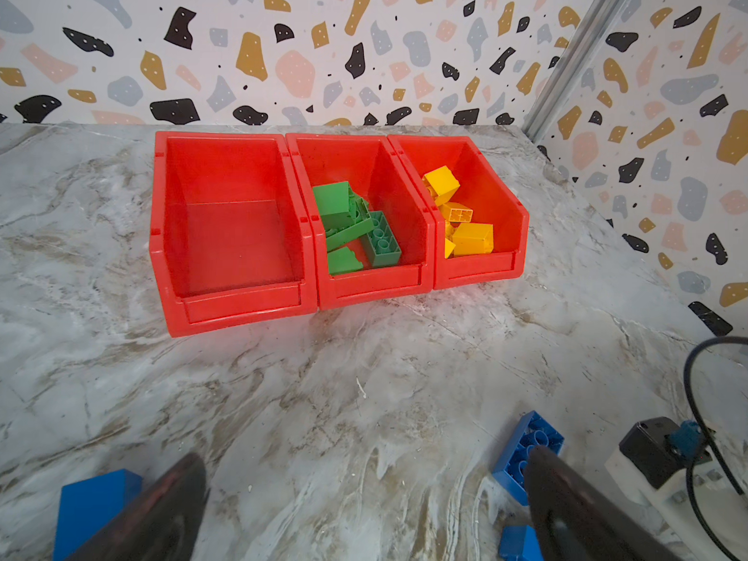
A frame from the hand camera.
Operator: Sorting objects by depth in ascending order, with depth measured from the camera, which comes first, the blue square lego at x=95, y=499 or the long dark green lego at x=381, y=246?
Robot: the blue square lego
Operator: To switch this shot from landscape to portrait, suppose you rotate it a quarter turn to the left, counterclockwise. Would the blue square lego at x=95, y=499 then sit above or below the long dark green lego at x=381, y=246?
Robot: below
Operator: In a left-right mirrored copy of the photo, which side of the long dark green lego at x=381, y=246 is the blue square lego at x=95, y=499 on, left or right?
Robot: right
